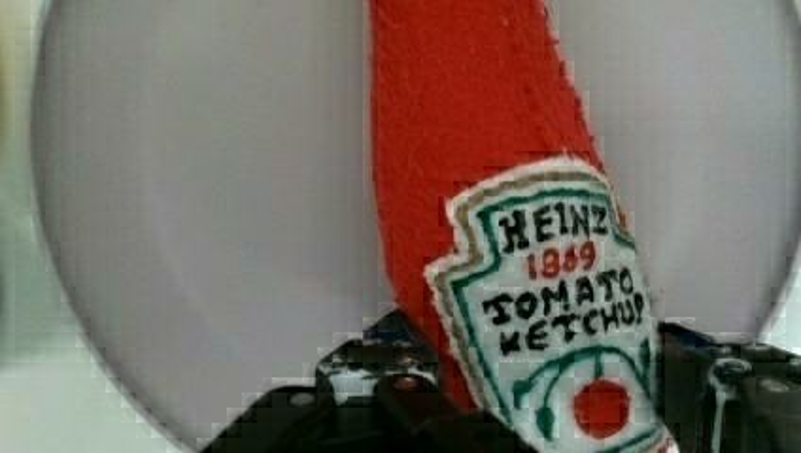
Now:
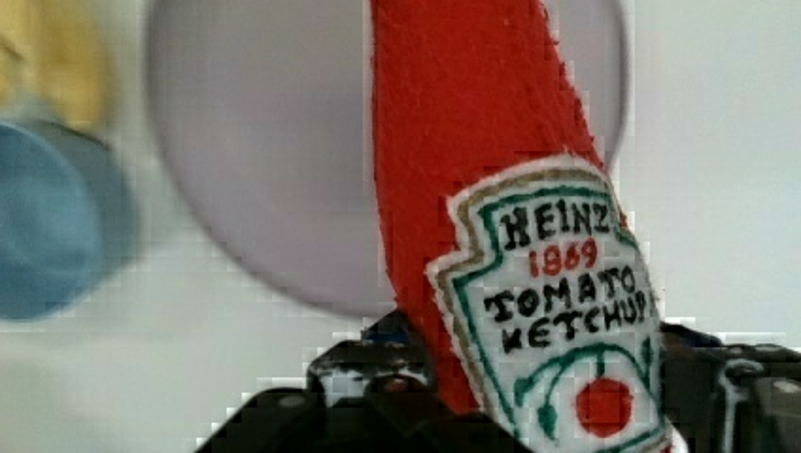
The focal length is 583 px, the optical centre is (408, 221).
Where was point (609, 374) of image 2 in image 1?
moved
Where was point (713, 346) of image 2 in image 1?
on the gripper
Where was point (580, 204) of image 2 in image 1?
moved
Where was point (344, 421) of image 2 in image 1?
on the gripper
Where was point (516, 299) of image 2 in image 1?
moved
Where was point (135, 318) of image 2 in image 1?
out of view
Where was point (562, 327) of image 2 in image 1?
moved
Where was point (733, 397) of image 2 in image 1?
on the gripper
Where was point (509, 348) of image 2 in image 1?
moved
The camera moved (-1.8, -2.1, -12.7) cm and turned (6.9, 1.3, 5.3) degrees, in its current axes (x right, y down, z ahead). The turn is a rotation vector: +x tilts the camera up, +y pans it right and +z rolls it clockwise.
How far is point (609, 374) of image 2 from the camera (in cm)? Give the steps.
Same point in image 1: it moved, so can't triangulate
Depth by eye ≈ 13.0 cm
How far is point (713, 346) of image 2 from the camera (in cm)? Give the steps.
Same point in image 1: it moves with the camera, so can't triangulate
Depth by eye ≈ 13.4 cm
